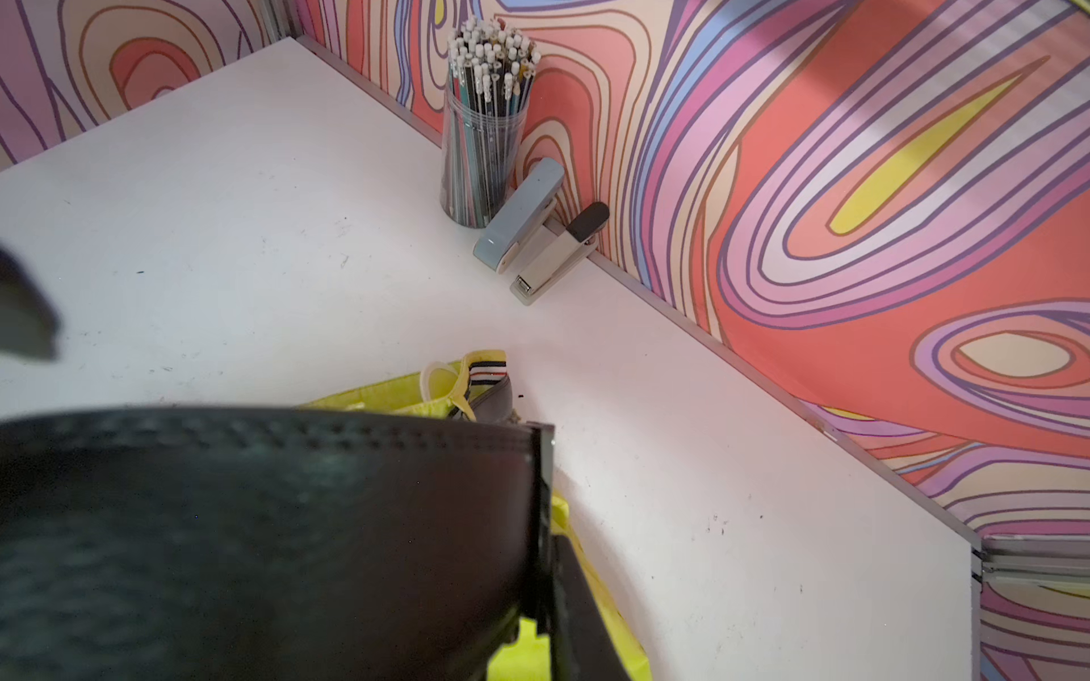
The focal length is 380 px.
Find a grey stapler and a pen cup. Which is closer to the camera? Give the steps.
Grey stapler: pixel (531, 202), depth ≈ 46.1 cm
Pen cup: pixel (482, 138), depth ≈ 38.7 cm
Compare the depths: 38.7 < 46.1
Closer: pen cup
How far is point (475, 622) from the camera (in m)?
0.066
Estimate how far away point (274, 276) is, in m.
0.410
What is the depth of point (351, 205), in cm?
46.7
